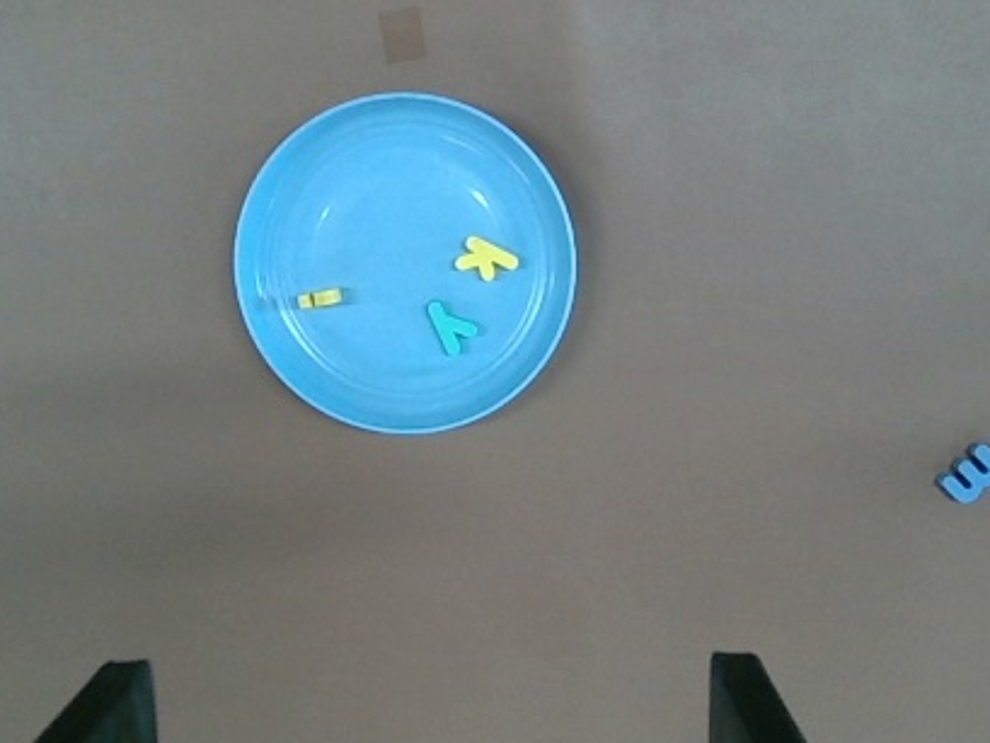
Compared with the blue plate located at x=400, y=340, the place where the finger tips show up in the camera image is lower.
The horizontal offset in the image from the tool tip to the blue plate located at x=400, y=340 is 48 mm left.
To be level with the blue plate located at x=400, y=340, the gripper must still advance 404 mm.
